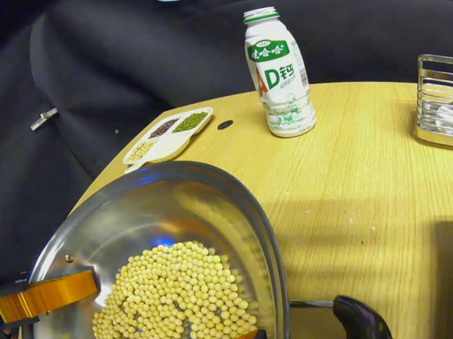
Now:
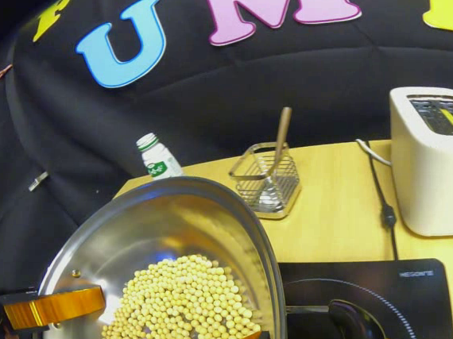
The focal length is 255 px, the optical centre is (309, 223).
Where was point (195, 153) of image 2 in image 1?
hidden
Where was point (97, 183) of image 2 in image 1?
[119, 121]
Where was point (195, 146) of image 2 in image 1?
hidden
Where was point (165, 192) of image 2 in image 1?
moved
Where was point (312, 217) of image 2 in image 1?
out of view
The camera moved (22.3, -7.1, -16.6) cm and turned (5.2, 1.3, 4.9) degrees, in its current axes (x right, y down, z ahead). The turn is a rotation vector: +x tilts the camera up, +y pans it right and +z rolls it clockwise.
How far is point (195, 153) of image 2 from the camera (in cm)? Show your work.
Match in image 1: hidden, so can't triangulate
Estimated depth ≈ 73.6 cm
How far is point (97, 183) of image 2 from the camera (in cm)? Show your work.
Match in image 1: (119, 121)
Lens distortion: too large to triangulate
Estimated depth ≈ 79.5 cm
